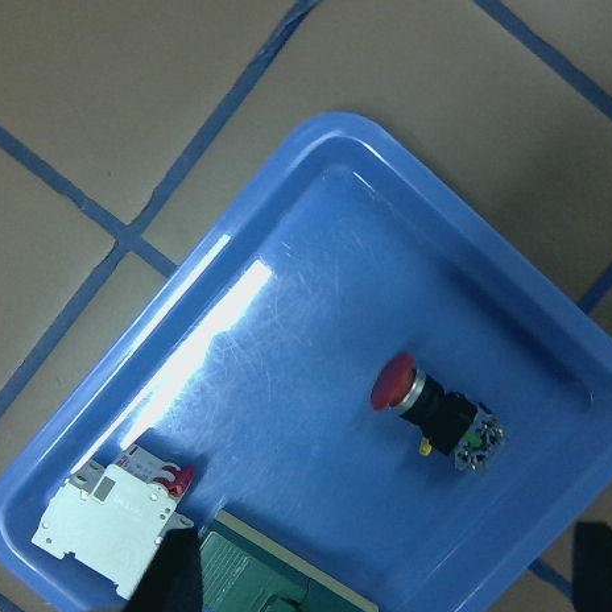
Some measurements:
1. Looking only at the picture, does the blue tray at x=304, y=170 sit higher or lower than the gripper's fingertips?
higher
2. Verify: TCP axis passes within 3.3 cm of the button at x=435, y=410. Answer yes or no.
no
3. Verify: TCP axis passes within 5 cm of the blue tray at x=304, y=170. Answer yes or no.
no
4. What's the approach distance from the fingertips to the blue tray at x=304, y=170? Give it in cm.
around 19.7 cm
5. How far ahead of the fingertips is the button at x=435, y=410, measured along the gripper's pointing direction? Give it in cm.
around 18.6 cm
